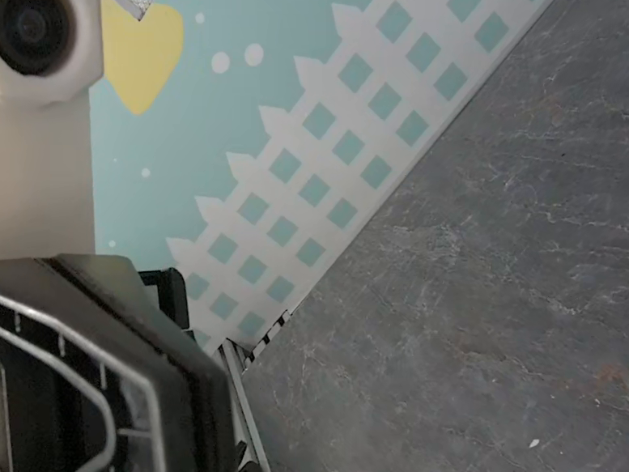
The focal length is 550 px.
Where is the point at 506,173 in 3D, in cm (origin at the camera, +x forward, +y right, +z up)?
(54.2, 15.5, 4.7)

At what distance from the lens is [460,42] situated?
2.300ft

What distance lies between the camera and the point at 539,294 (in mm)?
448

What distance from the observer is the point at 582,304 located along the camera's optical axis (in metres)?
0.424

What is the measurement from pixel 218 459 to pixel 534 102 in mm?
551

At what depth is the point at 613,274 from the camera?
0.421 meters

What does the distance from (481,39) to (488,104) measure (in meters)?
0.127

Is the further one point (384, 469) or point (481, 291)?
point (481, 291)

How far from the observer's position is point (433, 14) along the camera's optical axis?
2.223 ft

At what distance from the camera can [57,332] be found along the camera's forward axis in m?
0.091

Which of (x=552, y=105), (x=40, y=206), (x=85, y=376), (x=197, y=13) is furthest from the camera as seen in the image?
(x=197, y=13)

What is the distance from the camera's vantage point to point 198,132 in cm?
62.7

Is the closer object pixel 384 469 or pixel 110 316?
pixel 110 316

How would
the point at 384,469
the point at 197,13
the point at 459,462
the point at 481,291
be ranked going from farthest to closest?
the point at 197,13, the point at 481,291, the point at 384,469, the point at 459,462

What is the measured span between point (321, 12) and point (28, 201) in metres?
0.549

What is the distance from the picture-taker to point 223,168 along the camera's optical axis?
0.652m

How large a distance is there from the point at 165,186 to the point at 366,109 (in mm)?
248

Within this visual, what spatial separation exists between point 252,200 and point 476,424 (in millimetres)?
361

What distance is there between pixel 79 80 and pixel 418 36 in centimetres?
59.3

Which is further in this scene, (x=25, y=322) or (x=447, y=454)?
(x=447, y=454)

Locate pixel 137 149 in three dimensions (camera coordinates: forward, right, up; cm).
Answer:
(60.8, -20.5, 9.5)

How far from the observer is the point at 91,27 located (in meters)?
0.136

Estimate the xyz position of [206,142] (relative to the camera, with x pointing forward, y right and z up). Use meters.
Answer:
(0.634, -0.129, 0.101)
